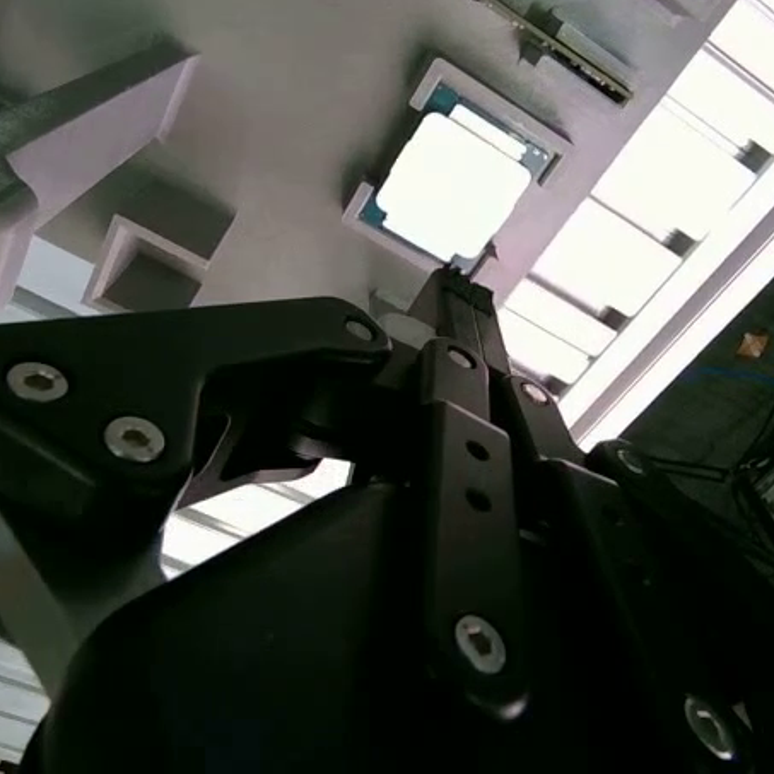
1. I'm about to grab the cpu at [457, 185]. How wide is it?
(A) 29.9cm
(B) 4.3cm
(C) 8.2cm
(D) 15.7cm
B
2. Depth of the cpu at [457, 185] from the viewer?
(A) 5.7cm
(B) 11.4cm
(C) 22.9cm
C
